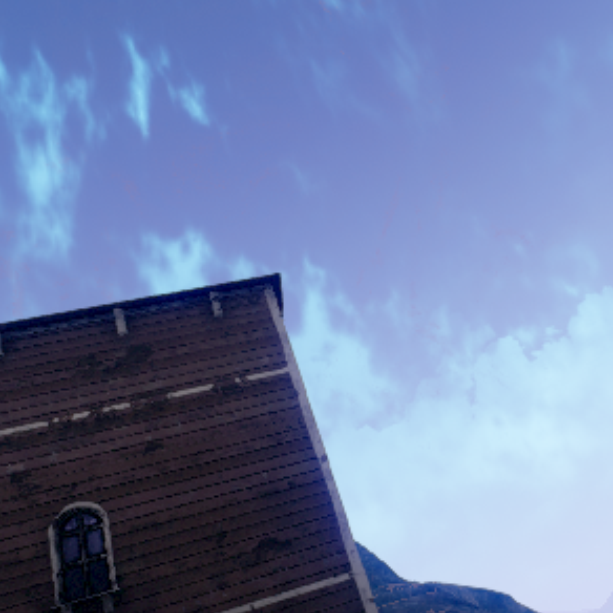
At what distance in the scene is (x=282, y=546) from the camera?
10.5m

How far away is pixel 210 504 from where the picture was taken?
36.1 feet

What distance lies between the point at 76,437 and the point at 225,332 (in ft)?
10.6

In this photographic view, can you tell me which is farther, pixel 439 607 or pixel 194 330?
pixel 439 607

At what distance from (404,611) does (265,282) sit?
108ft

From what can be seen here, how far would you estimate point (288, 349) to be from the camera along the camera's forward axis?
509 inches

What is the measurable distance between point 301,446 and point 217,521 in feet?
6.22

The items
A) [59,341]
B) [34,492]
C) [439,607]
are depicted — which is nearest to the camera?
[34,492]

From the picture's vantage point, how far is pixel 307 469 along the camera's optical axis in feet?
37.4

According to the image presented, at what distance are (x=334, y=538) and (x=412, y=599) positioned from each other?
35.0 metres

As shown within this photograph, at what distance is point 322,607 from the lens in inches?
391

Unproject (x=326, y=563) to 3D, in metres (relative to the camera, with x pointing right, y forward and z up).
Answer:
(0.34, 10.37, -4.11)

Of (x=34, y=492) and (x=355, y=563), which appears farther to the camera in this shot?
(x=34, y=492)

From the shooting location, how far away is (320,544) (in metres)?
10.6

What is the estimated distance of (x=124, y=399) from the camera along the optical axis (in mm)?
12239

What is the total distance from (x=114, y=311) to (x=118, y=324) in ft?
0.91

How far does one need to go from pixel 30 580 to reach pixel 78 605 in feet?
2.80

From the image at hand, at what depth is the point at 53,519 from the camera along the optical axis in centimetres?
1081

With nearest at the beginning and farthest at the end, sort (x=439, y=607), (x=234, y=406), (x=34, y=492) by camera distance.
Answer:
(x=34, y=492) → (x=234, y=406) → (x=439, y=607)

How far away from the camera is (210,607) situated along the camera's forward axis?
32.8 ft

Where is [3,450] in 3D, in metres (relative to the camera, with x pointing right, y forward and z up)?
(-4.92, 11.63, -2.44)

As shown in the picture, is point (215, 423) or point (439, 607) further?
point (439, 607)

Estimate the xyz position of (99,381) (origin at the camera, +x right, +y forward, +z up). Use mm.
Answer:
(-3601, 12467, -1398)
